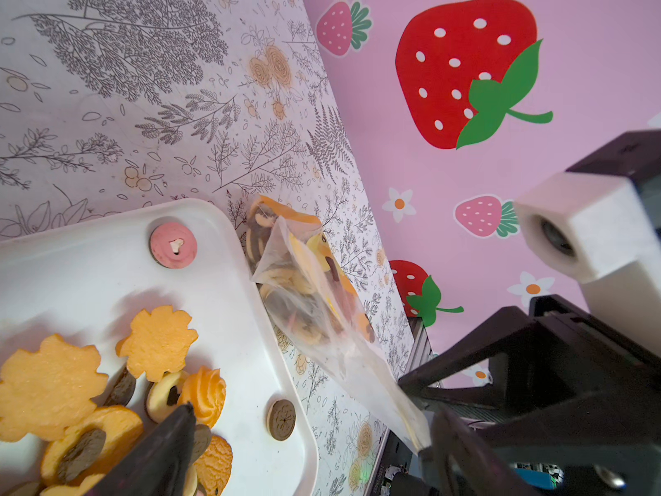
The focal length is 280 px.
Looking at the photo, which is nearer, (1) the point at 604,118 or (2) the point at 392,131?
(1) the point at 604,118

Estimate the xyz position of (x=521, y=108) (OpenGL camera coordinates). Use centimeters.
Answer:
(25.5, 17.6, -39.6)

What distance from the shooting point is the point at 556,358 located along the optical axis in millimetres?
138

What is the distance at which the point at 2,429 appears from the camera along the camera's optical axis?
0.107 meters

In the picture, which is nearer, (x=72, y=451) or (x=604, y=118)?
(x=72, y=451)

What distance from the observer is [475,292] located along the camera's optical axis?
0.526m

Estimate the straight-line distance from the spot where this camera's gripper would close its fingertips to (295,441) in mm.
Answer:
200

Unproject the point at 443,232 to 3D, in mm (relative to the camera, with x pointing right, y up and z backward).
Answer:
(199, 24, -509)

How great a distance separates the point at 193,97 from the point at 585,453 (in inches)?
12.02

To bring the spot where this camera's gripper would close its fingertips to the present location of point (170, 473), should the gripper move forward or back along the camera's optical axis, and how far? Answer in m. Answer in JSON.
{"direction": "back", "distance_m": 0.019}

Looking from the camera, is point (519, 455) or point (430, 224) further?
point (430, 224)

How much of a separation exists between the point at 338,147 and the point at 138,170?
0.289 m

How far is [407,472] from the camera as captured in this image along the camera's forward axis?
0.368 metres

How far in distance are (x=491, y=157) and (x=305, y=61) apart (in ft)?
0.981

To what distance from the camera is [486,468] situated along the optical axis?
6.6 cm

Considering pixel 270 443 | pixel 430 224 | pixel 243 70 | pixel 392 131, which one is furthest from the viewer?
pixel 430 224

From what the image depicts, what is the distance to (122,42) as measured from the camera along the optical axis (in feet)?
0.621

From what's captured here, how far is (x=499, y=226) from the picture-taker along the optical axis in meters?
0.465

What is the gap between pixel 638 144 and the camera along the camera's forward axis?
101mm

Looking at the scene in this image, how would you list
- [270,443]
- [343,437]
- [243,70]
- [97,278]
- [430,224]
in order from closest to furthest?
1. [97,278]
2. [270,443]
3. [243,70]
4. [343,437]
5. [430,224]

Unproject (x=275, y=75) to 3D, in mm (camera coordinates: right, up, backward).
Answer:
(-65, 185, -324)

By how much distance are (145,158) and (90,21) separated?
84 millimetres

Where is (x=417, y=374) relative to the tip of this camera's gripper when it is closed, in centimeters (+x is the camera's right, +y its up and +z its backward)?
(5.5, -1.6, -6.9)

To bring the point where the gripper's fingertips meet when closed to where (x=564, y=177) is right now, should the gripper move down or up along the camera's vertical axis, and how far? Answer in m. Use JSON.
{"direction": "up", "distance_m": 0.078}

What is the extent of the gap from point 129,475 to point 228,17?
1.125 ft

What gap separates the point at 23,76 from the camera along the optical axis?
0.473 feet

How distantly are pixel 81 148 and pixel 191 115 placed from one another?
8.6 cm
